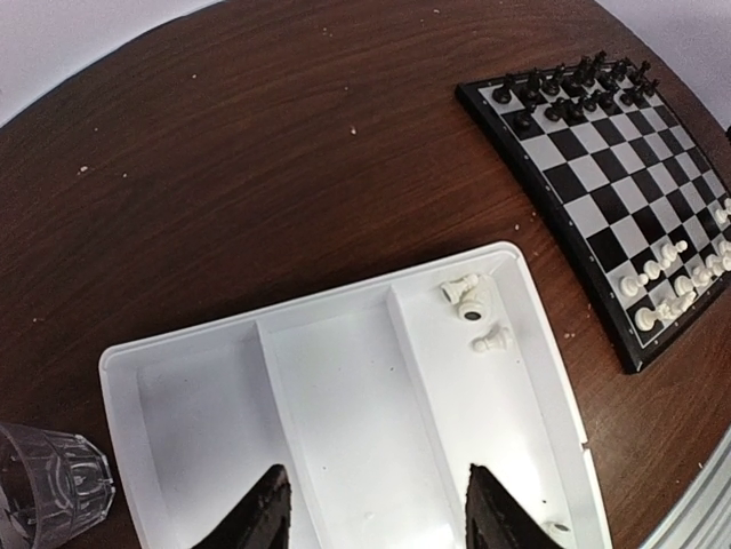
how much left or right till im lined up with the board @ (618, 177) 21.3 cm to the right
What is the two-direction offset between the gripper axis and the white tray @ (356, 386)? 1.4 cm to the left, 6.6 cm down
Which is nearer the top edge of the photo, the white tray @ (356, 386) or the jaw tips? the white tray @ (356, 386)
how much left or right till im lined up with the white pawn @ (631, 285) 19.1 cm to the right
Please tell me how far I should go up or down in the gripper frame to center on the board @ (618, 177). 5.6 cm up
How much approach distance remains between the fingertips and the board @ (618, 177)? 24.1 cm
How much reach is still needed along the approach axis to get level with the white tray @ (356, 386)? 12.4 cm
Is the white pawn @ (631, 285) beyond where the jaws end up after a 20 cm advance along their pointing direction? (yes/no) no
